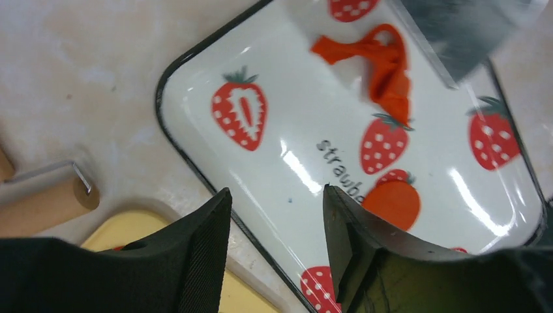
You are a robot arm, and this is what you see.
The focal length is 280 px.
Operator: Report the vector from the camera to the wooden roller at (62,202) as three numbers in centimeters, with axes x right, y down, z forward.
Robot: (-16.7, 3.5, 21.3)
